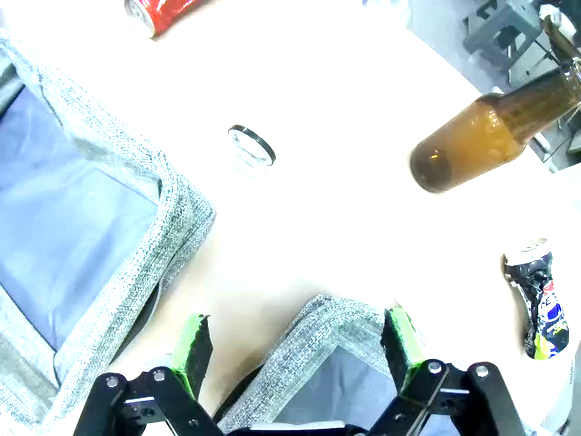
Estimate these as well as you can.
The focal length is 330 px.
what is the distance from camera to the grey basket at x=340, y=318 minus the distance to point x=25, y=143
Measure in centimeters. Roughly -5.8 cm.
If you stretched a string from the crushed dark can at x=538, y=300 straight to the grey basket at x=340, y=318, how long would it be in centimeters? Roughly 24.1 cm.
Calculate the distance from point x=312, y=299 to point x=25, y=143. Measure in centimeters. Roughly 31.4 cm.
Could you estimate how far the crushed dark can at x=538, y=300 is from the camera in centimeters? Roughly 26.1 cm.
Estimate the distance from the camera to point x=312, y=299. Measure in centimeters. Roughly 26.8 cm.
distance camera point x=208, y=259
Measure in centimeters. Roughly 25.9 cm.
